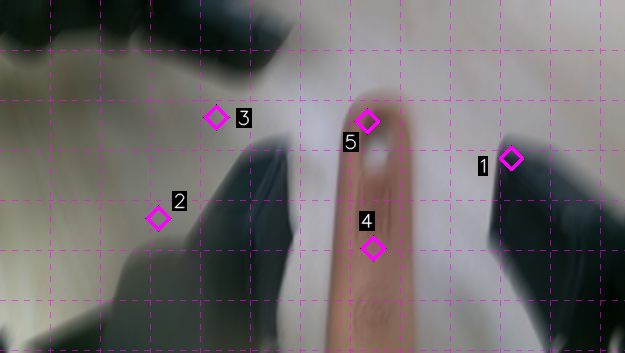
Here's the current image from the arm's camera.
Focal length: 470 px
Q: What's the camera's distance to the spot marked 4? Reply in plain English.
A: Somewhere near 0.143 meters.
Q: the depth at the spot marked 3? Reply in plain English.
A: The spot marked 3 sits about 0.188 meters away.
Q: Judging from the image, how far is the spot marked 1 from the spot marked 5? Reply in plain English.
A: Looks like 0.082 meters.
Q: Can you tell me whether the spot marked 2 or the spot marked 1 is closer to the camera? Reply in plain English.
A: It looks like the spot marked 1 is nearer.
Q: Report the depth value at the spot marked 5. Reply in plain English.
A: Looks like 0.166 meters.
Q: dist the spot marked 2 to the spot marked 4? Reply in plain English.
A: Somewhere around 0.078 meters.
